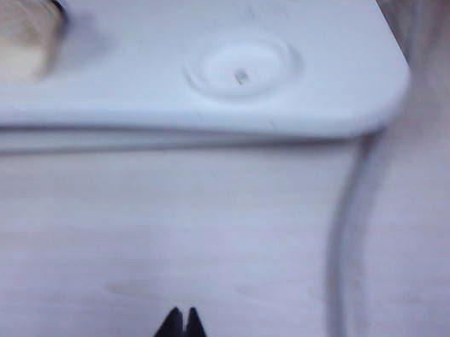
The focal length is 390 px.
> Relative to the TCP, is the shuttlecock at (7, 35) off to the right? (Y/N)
N
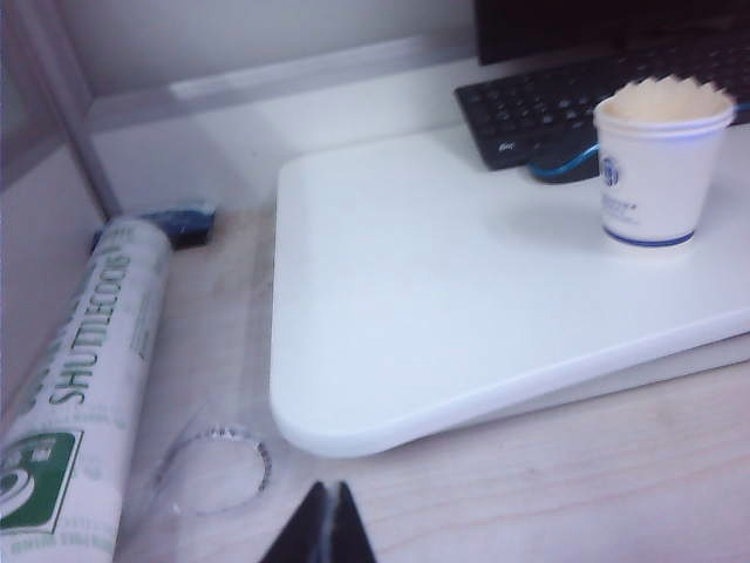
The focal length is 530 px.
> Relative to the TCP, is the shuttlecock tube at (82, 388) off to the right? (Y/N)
N
